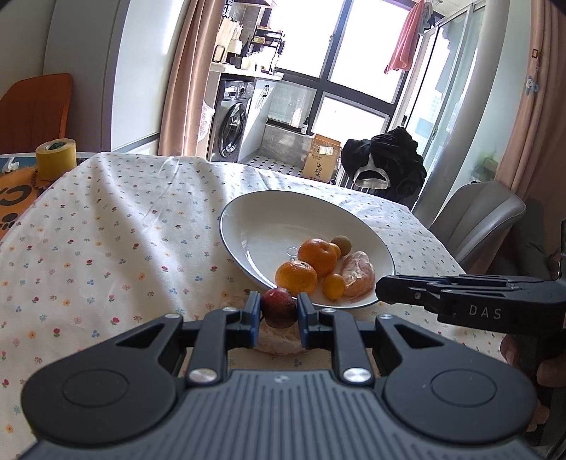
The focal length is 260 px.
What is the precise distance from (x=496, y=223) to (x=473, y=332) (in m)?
0.730

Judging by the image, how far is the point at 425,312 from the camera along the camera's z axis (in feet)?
0.952

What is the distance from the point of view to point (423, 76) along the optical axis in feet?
5.407

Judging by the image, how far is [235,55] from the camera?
1.736 meters

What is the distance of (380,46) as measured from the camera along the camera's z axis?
6.510 feet

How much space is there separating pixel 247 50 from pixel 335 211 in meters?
2.703

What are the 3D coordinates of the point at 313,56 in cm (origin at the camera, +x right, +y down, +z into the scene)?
(35.0, -187.3, 228.0)

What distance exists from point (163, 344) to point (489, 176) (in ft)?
5.016

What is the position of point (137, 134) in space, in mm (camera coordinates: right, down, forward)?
(-573, -405, 891)

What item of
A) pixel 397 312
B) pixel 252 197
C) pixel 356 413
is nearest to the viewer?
pixel 356 413

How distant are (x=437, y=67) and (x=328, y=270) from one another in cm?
229.5

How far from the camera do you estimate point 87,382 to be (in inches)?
1.80

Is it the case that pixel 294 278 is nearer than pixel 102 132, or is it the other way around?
pixel 294 278

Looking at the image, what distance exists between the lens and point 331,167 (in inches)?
96.12

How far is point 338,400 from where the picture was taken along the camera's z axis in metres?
0.050

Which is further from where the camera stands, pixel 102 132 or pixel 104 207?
pixel 102 132

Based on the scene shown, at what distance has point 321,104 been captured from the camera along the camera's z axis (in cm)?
253.3

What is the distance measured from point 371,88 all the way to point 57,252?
285.5 cm

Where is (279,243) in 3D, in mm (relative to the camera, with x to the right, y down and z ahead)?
(0, 9, 319)

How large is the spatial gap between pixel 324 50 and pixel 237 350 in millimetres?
2890

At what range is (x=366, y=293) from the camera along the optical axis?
264 millimetres

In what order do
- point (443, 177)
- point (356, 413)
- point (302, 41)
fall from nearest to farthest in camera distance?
point (356, 413) < point (443, 177) < point (302, 41)
